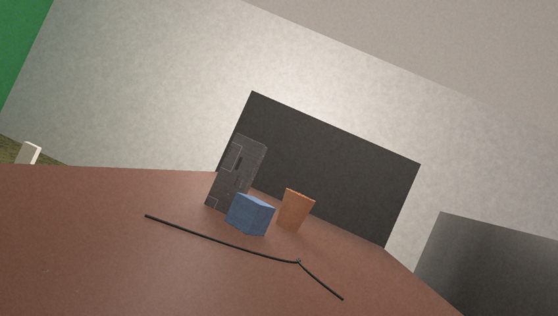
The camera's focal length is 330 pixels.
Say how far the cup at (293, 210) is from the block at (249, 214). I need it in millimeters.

Just about 226 mm.

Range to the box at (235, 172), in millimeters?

Approximately 668 mm.

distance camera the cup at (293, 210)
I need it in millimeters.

It's 788 mm away.

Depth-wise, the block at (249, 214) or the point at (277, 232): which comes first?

Going with the block at (249, 214).

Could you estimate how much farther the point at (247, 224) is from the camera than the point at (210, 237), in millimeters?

Close to 124 mm.

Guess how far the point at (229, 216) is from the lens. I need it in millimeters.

Around 600 mm.

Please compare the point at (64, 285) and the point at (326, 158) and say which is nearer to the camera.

That's the point at (64, 285).

